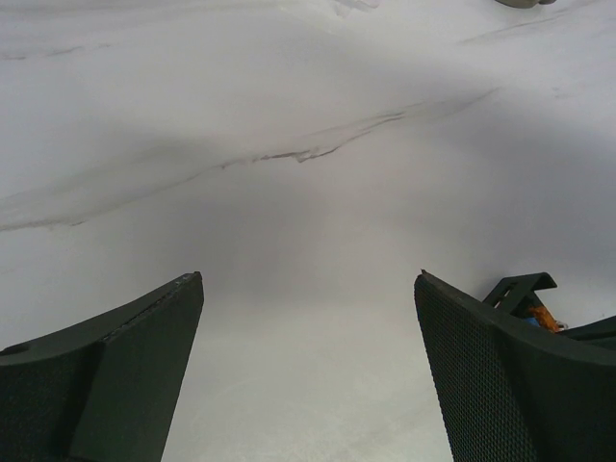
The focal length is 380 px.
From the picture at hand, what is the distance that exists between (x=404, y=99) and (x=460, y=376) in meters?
0.227

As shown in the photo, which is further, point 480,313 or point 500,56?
point 500,56

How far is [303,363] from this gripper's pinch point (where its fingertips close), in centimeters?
9.0

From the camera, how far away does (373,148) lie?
0.866 feet

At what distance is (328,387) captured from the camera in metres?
0.220

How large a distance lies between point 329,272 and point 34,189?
0.550 feet

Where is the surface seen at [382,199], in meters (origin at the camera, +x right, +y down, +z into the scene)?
(0.051, -0.022, 0.258)

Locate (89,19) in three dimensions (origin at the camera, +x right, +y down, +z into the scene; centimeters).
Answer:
(-12.9, -12.5, 21.9)

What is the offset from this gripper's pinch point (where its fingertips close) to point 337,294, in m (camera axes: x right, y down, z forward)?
(0.024, 0.020, 0.083)

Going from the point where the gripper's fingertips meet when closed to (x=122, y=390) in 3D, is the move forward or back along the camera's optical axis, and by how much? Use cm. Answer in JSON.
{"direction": "back", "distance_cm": 6.0}

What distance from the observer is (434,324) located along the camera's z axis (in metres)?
0.127

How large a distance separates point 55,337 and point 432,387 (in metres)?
0.221

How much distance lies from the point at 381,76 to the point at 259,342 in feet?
0.678

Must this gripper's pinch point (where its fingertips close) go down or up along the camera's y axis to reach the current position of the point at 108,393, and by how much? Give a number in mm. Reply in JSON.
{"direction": "down", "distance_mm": 18}

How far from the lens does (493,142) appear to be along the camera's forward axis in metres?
0.302

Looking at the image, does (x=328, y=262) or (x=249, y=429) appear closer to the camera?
(x=249, y=429)

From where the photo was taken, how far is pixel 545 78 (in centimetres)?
33.9

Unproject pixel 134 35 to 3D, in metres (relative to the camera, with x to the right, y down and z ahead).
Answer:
(-0.105, -0.120, 0.226)

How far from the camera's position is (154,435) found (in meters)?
0.108

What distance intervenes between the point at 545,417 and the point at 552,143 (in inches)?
12.87

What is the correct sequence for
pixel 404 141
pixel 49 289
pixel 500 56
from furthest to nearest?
pixel 500 56 → pixel 404 141 → pixel 49 289

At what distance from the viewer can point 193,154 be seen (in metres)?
0.223

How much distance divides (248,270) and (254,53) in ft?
0.474

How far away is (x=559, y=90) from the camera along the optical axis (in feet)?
1.121

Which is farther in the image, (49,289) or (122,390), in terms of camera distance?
(49,289)

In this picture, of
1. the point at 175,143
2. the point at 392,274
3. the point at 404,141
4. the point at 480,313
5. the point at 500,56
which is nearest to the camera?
the point at 480,313

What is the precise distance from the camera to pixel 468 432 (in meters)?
0.101
